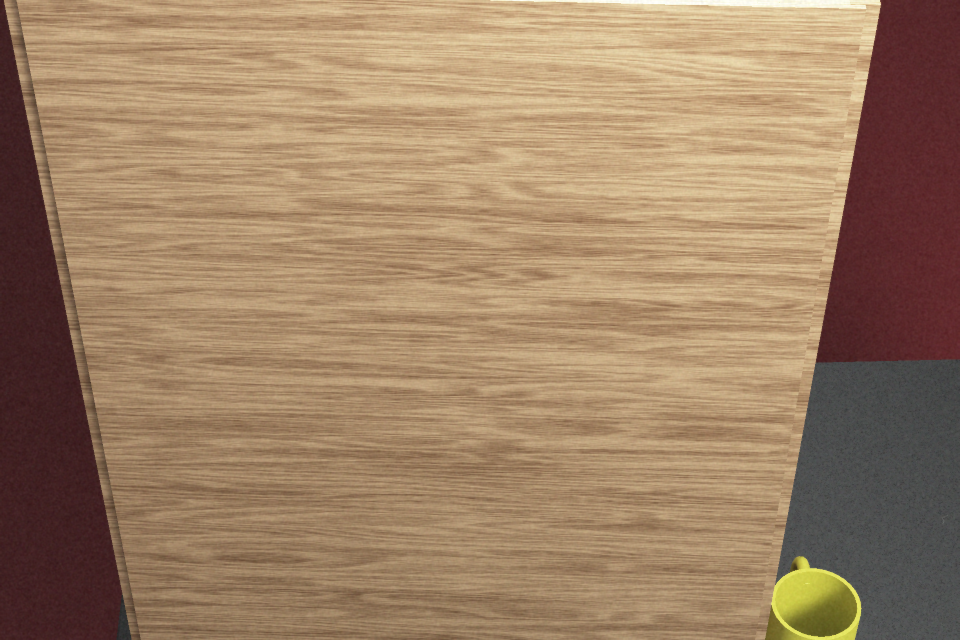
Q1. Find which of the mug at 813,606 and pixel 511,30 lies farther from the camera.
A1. The mug at 813,606

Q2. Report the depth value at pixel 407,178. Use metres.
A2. 1.16 m

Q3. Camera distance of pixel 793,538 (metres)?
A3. 1.66 m

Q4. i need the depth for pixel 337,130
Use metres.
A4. 1.14 m

